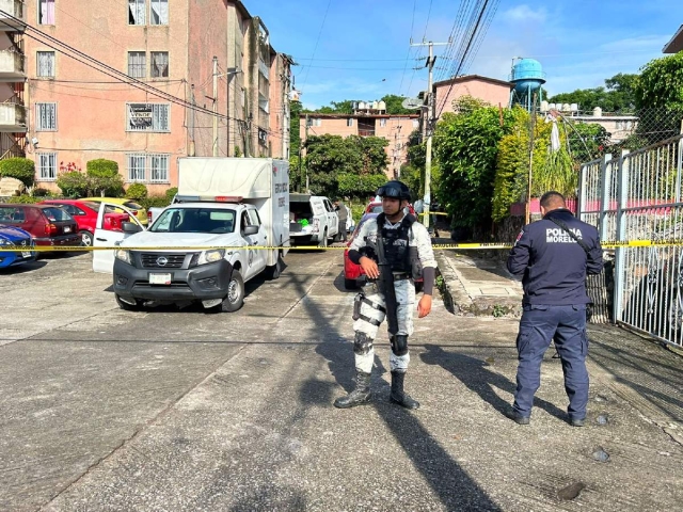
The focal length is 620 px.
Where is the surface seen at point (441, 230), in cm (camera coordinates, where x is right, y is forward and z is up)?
(472, 2948, 119)

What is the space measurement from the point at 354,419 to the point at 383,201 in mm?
1726

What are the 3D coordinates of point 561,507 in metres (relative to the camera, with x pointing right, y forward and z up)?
(1.21, 3.43, -1.38)

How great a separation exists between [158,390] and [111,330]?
3167 millimetres

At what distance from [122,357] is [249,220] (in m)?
5.30

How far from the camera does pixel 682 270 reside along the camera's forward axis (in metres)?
6.74

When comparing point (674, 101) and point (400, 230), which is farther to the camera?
point (674, 101)

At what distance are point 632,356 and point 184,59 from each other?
32.2 m

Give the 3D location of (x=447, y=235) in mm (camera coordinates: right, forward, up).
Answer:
(4632, 27203, 908)

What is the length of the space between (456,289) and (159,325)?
487 cm

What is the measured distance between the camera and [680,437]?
14.6ft

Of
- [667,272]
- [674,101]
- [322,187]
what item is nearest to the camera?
[667,272]

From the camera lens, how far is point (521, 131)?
46.3 ft

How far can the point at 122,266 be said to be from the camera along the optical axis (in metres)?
9.46

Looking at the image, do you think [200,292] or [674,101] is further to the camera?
[674,101]

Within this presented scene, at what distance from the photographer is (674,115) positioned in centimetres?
1349

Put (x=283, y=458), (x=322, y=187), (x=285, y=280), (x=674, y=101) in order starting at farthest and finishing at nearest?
(x=322, y=187) > (x=674, y=101) > (x=285, y=280) > (x=283, y=458)

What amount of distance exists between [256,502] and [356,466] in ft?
2.44

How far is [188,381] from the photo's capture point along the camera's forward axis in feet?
18.7

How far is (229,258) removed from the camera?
9.82 meters

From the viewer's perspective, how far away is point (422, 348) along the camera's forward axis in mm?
7316

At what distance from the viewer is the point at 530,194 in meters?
12.2

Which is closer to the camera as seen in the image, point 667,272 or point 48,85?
point 667,272
